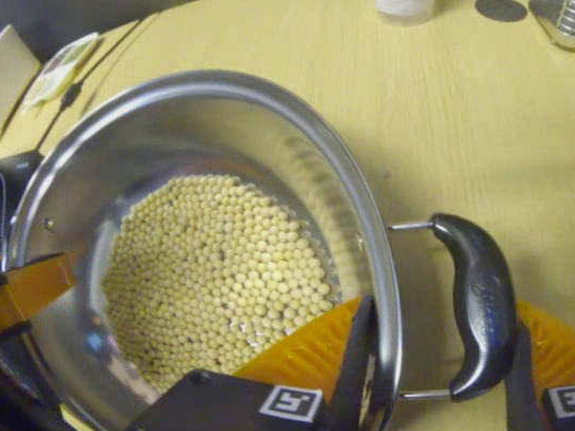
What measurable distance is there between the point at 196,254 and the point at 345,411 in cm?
17.1

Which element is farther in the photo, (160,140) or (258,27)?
(258,27)

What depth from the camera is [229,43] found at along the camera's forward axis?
1.066 feet

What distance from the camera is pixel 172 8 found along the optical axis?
443mm

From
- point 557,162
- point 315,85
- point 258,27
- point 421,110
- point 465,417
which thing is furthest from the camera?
point 258,27

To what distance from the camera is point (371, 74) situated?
0.797 ft

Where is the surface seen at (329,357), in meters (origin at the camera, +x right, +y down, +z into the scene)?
(0.009, 0.053, 0.106)

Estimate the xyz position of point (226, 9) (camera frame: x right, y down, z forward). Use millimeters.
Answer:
(-108, -284, 371)

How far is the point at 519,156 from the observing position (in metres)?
0.176

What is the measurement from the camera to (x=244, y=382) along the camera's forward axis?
3.46 inches

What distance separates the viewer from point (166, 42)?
376mm

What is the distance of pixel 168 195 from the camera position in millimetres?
253

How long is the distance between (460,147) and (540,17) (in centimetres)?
19.2

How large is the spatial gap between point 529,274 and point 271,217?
15.6cm

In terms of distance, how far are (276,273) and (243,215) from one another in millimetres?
48

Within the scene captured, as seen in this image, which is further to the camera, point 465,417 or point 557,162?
point 557,162

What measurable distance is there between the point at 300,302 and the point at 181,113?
14.1 centimetres

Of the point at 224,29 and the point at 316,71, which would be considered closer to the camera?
the point at 316,71

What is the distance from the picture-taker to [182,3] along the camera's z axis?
436mm

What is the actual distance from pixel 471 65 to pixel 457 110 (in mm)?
58

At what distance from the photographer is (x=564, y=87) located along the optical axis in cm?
17.9

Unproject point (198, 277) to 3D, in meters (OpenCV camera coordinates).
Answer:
(-0.063, 0.047, 0.225)

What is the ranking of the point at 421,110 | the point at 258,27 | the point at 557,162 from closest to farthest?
the point at 557,162, the point at 421,110, the point at 258,27
